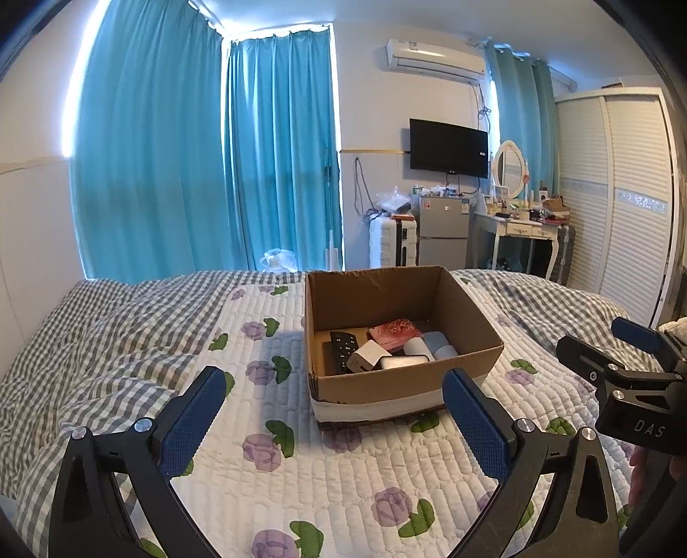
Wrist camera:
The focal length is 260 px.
range the dressing table located at (524, 232) to point (384, 286) = 1.882 meters
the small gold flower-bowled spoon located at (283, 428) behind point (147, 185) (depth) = can't see any small gold flower-bowled spoon
